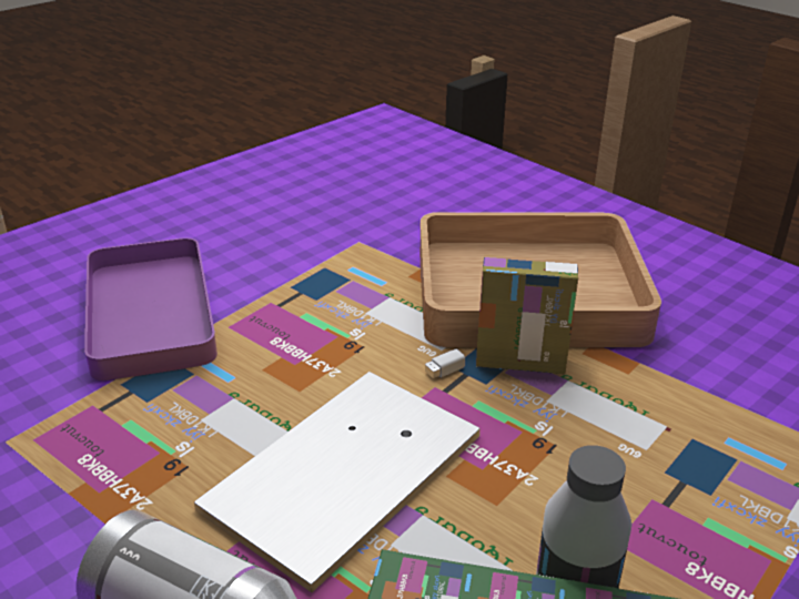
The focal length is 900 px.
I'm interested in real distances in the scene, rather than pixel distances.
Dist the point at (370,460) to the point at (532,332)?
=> Roughly 0.180m.
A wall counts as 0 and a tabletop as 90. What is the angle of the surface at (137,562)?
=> Roughly 67 degrees.
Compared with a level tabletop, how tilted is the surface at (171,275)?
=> Roughly 0 degrees.
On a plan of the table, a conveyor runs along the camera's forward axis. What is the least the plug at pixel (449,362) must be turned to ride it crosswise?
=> Roughly 34 degrees.
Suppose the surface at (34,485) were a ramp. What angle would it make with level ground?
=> Roughly 0 degrees.
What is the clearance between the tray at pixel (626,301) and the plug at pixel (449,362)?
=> Roughly 0.019m.
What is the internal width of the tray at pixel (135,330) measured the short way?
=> Roughly 0.103m.
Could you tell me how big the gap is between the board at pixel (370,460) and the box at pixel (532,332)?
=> Roughly 0.071m.
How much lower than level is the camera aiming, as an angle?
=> Roughly 33 degrees.
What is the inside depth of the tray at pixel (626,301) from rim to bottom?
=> Roughly 0.033m.
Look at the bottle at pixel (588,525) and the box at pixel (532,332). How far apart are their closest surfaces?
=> Roughly 0.226m.
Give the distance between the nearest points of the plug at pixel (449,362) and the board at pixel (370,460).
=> Roughly 0.032m.
